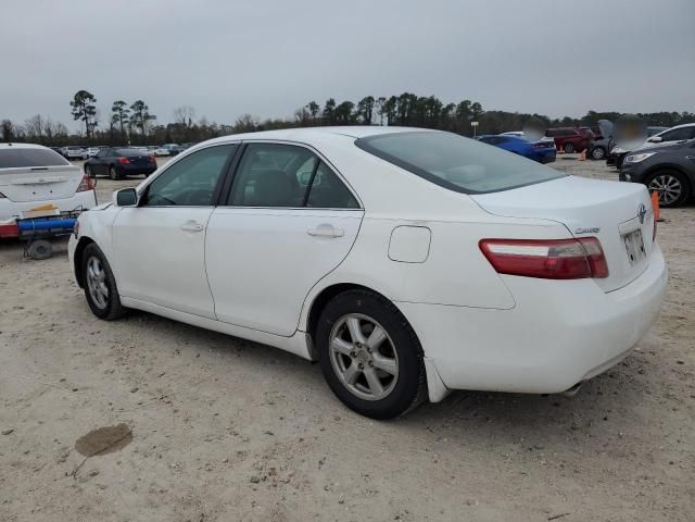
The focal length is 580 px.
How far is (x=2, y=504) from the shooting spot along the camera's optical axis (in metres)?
2.58

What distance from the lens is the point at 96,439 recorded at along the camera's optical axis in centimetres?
308

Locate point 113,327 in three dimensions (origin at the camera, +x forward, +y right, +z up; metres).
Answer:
(4.86, -1.97, -0.56)

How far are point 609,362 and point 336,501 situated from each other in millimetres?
1388

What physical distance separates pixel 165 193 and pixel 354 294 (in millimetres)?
2030

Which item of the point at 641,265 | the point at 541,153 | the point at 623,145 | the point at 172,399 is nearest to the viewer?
the point at 641,265

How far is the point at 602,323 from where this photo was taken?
2496 millimetres

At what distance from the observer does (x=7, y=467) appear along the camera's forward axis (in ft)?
9.38

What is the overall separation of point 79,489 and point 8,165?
270 inches

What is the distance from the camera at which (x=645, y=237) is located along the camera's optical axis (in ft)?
10.0

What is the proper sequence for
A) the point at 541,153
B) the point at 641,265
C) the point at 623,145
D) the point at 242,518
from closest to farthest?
the point at 242,518
the point at 641,265
the point at 623,145
the point at 541,153

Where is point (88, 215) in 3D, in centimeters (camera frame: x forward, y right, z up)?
(500, -224, 39)

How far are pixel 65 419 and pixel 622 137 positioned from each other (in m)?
18.6

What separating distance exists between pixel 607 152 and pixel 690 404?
75.8 ft

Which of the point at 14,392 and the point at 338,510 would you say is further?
the point at 14,392

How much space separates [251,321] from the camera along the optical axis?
141 inches

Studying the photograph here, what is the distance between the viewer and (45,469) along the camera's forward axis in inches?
111

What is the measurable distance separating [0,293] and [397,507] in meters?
5.49

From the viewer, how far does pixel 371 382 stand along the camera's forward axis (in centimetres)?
305

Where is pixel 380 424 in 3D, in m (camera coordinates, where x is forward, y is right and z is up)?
(3.10, 0.18, -0.88)

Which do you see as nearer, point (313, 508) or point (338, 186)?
point (313, 508)

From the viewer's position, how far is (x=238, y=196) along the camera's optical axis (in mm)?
3727

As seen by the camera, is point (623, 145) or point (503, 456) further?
point (623, 145)
